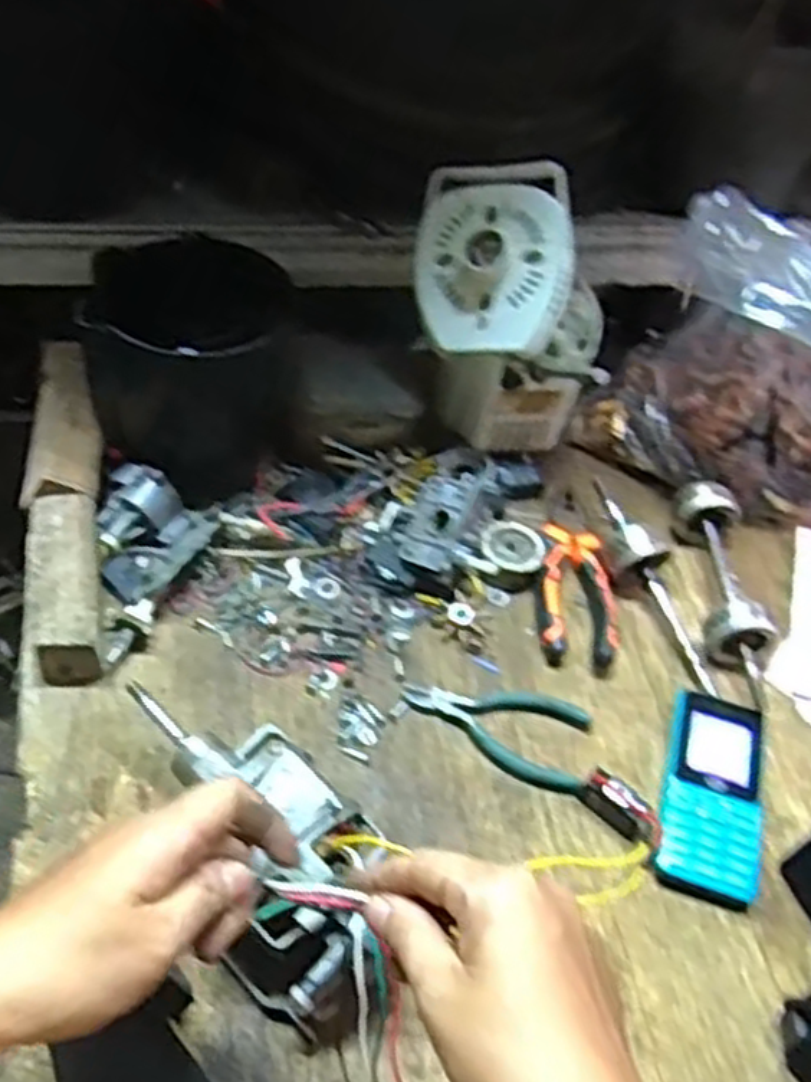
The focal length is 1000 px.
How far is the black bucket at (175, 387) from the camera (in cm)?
68.3
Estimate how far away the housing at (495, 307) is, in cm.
71.5
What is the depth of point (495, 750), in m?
0.600
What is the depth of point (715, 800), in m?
0.573
